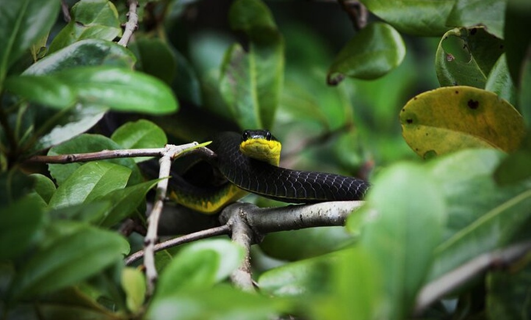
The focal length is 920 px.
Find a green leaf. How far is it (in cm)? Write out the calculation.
Pixel: (119, 89)
Endpoints: (50, 76), (177, 104)
Span in the image = √((177 − 50)² + (104 − 76)²) = 130 px
Actual span ≈ 5.8 cm
Depth = focal length × actual span ÷ span in the image = 920 × 5.8 ÷ 130 = 41.0 cm
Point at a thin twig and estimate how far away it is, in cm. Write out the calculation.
Pixel: (157, 211)
Endpoints: (148, 295), (172, 145)
Span in the image = √((172 − 148)² + (295 − 145)²) = 152 px
Actual span ≈ 7.5 cm
Depth = focal length × actual span ÷ span in the image = 920 × 7.5 ÷ 152 = 45.4 cm
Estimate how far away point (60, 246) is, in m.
0.399
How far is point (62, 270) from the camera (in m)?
0.395
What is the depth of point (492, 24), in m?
0.497
